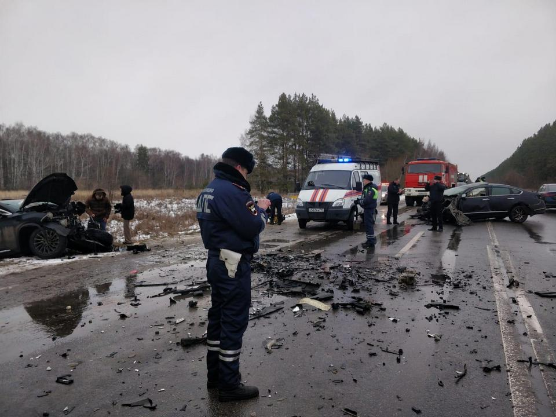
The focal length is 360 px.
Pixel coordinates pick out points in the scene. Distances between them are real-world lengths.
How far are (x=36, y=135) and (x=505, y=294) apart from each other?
264 ft

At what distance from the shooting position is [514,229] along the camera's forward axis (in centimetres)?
1292

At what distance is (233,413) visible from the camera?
9.00 ft

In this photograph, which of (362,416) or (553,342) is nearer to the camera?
(362,416)

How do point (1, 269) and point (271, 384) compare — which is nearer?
point (271, 384)

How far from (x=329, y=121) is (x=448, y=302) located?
4673 cm

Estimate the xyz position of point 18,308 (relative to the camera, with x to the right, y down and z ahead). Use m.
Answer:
(-3.75, 1.46, 5.25)

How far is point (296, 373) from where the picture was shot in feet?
10.8

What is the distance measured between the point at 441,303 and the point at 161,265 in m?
5.65

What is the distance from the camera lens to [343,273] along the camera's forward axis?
6891 millimetres

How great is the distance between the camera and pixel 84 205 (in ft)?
32.9

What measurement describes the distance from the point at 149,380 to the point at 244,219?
1.69 metres

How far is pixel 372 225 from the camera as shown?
391 inches

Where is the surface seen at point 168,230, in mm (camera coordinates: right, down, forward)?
(-4321, 855, 14258)

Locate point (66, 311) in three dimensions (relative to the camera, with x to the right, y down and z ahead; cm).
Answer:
(-296, 145, 508)

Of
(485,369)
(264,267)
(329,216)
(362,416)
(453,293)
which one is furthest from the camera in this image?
(329,216)

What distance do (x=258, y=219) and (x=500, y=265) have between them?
641 centimetres

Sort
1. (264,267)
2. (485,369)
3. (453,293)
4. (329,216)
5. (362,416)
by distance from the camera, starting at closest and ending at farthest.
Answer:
(362,416), (485,369), (453,293), (264,267), (329,216)

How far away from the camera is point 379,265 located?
7523 mm

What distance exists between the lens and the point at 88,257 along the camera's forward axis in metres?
8.88

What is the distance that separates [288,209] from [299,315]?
19460mm

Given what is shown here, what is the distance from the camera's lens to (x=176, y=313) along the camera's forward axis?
4.91 meters

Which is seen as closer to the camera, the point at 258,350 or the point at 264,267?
the point at 258,350
